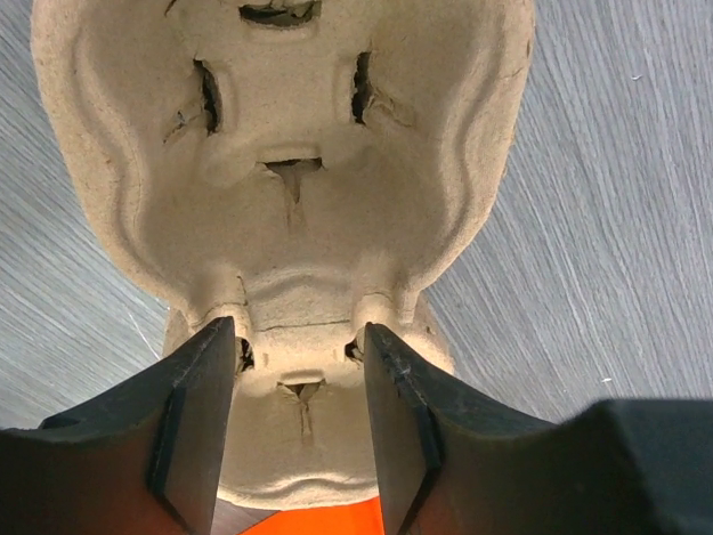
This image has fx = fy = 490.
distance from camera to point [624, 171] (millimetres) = 243
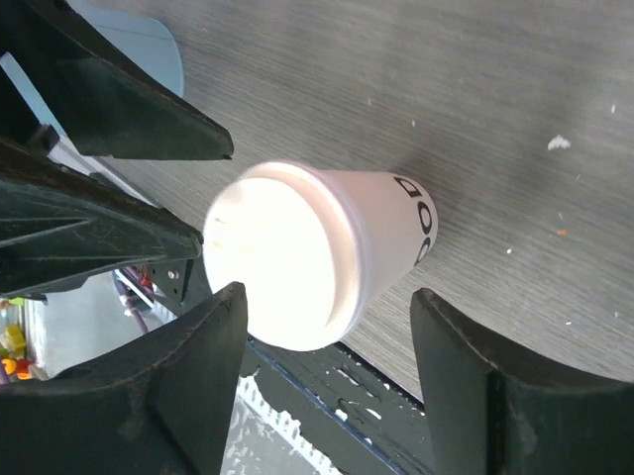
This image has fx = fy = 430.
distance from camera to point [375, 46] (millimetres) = 268
